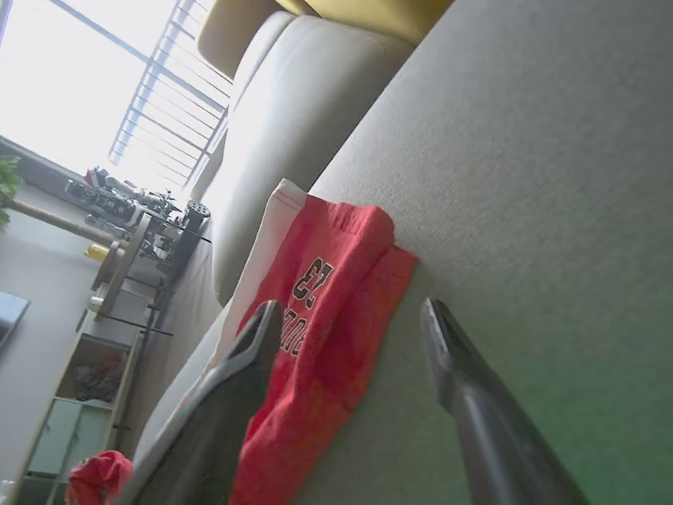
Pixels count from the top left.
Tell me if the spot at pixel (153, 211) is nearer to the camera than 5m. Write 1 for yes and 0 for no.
1
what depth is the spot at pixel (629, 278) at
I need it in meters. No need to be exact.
0.1m
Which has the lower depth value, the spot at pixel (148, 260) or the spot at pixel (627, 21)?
the spot at pixel (627, 21)
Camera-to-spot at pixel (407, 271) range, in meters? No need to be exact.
0.2m
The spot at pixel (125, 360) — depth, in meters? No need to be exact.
2.4m
